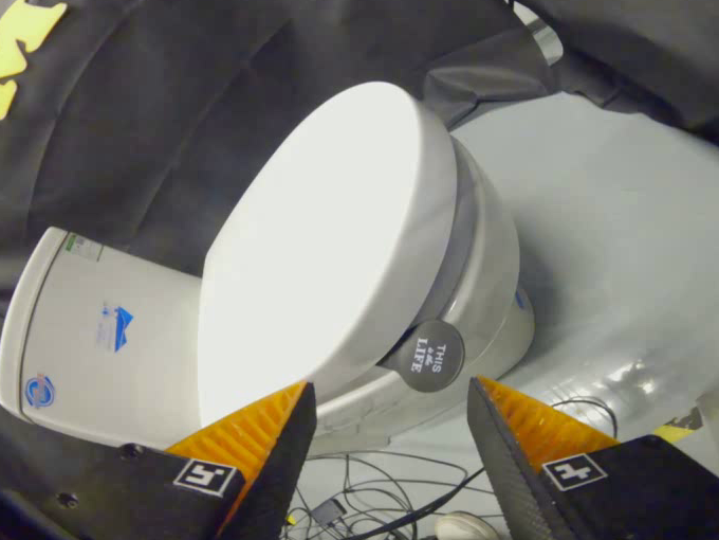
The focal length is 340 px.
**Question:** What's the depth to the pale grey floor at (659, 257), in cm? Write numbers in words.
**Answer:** Thirty-seven centimetres.

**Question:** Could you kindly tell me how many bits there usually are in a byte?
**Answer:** Eight bits

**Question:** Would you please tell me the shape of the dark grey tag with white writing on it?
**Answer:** Round, like a disc

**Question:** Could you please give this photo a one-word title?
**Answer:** Toilet

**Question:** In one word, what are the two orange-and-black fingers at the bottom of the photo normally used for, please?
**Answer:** Gripping

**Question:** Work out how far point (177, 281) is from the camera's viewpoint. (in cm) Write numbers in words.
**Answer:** Fifty-six centimetres.

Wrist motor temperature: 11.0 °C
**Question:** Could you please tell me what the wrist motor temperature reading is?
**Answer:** The wrist motor temperature is 11.0 °C.

